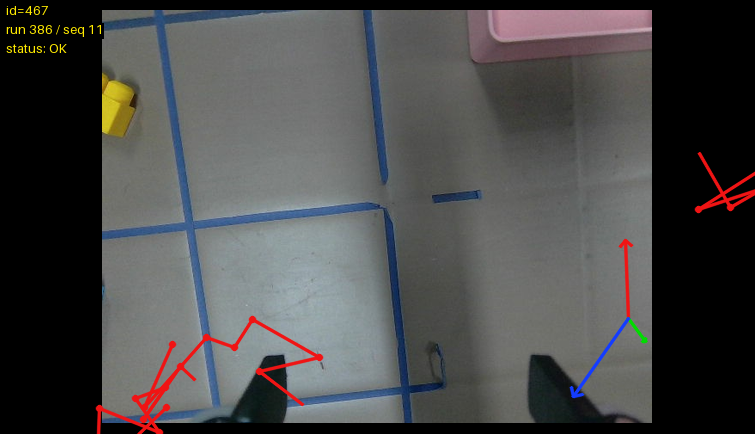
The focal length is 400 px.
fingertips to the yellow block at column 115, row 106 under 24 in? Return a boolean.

True

